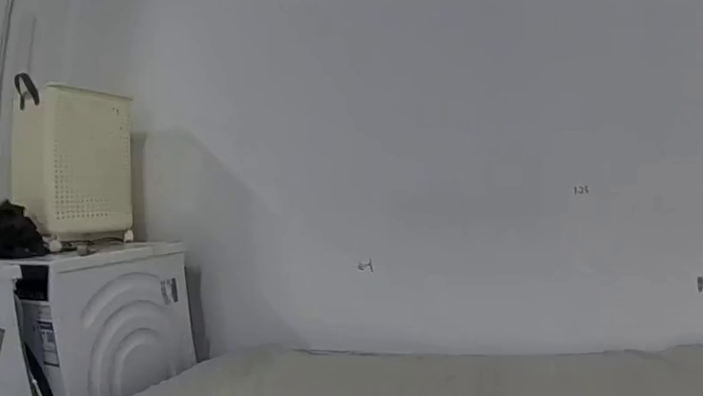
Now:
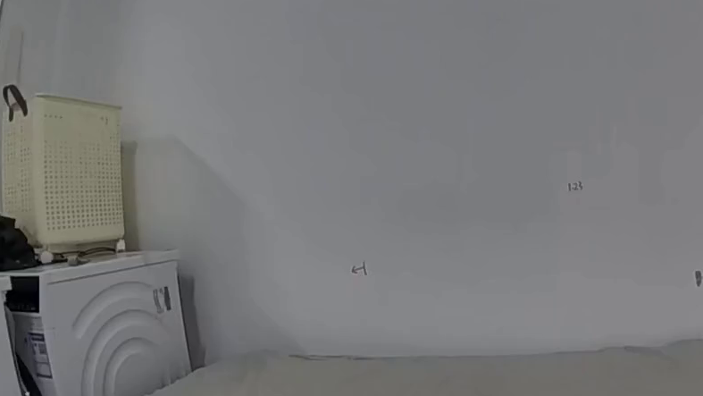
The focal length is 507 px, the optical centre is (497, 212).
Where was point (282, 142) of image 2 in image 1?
[292, 138]
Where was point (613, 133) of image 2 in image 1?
[620, 138]
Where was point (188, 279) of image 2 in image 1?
[195, 271]
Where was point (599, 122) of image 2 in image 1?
[607, 127]
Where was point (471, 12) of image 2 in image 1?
[483, 14]
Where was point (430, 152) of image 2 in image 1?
[438, 152]
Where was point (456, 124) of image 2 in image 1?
[466, 125]
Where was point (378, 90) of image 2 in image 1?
[388, 89]
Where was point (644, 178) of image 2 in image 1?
[650, 183]
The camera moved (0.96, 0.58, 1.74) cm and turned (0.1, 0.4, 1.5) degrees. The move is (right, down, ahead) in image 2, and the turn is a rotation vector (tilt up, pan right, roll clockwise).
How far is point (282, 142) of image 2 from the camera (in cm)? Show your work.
In image 1: (292, 138)
Lens distortion: too large to triangulate
Depth by eye ≈ 149.8 cm
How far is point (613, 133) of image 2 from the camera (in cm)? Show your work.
In image 1: (620, 138)
Lens distortion: small
Without the rotation = (620, 138) rotated by (-0.1, -0.4, -1.5) degrees = (614, 136)
Disparity in y = 136 − 133 = 3 px, too small to triangulate
Depth by eye ≈ 138.9 cm
